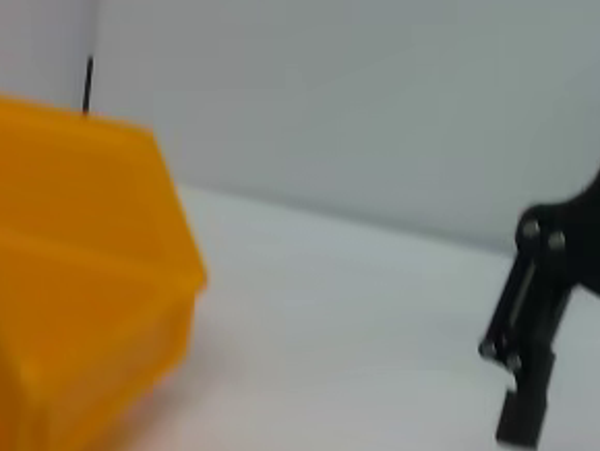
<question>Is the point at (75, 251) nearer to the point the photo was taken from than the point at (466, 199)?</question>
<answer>Yes.</answer>
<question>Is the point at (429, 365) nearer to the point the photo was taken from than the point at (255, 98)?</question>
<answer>Yes.</answer>
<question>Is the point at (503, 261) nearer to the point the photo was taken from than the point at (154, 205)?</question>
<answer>No.</answer>
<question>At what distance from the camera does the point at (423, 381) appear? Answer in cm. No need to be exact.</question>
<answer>~61 cm.</answer>
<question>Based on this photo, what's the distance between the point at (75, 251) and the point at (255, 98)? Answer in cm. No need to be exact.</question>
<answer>~32 cm.</answer>
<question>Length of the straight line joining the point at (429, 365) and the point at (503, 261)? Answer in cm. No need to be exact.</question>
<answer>~18 cm.</answer>
